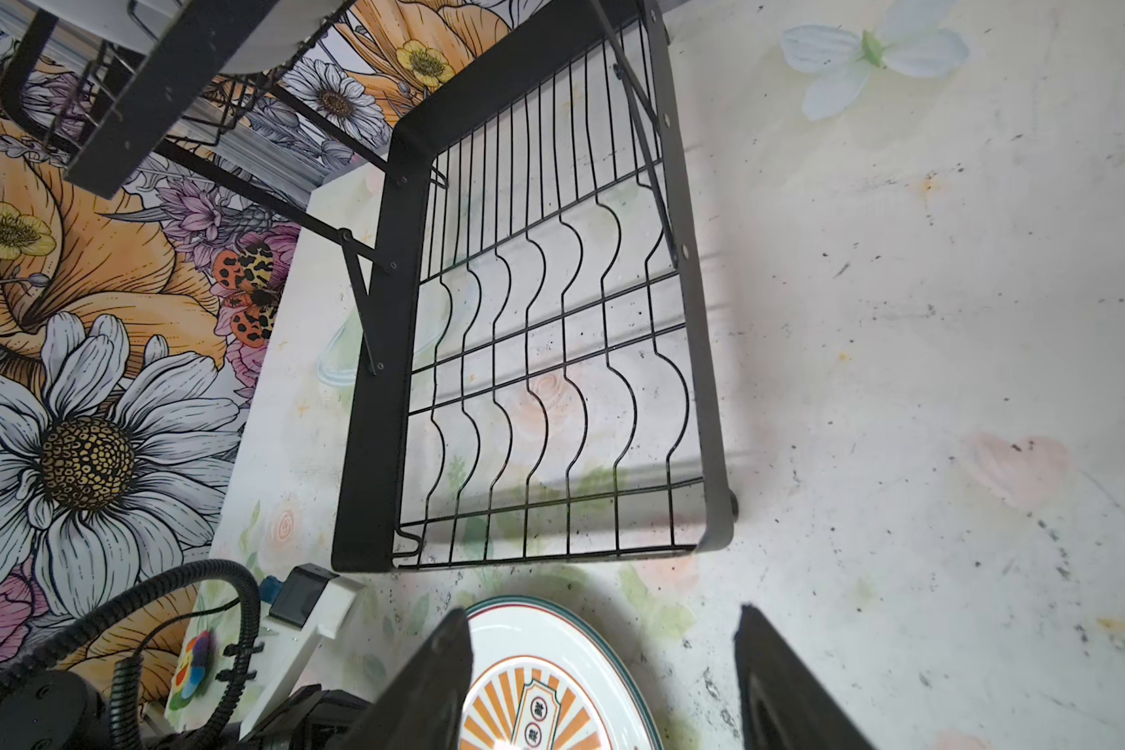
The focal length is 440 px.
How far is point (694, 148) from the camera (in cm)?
33.4
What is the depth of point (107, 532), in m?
0.542
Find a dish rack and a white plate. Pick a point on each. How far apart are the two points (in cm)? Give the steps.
Dish rack: at (537, 437), depth: about 33.0 cm
White plate: at (555, 696), depth: about 27.4 cm
Gap in the image plane: about 14.5 cm
Depth gap = 33.0 - 27.4 = 5.6 cm
Distance = sqrt(gap in the image plane^2 + depth gap^2) = sqrt(14.5^2 + 5.6^2) = 15.5 cm
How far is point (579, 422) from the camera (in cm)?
31.2
